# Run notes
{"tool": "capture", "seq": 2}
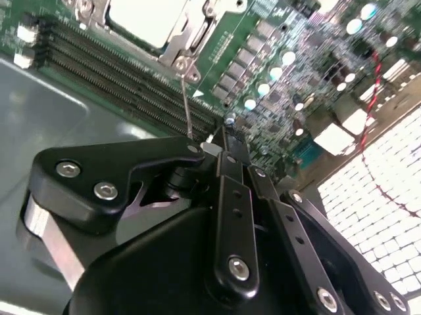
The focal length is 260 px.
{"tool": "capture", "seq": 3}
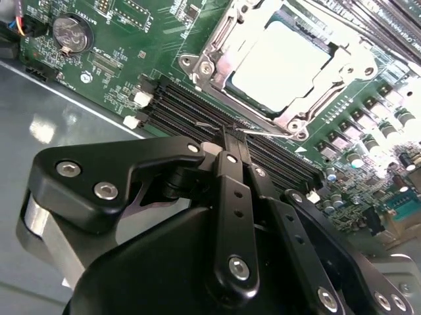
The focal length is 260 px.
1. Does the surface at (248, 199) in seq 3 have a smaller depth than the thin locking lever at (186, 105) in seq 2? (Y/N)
Y
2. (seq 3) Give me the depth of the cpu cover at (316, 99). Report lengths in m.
around 0.161 m
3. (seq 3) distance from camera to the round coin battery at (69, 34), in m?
around 0.152 m
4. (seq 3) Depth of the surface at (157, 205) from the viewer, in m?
around 0.110 m
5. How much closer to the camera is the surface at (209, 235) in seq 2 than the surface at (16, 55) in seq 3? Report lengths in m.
0.090 m
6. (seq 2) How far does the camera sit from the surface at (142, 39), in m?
around 0.169 m
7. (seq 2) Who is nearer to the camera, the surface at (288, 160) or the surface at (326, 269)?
the surface at (326, 269)
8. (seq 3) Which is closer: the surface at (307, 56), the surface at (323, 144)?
the surface at (307, 56)
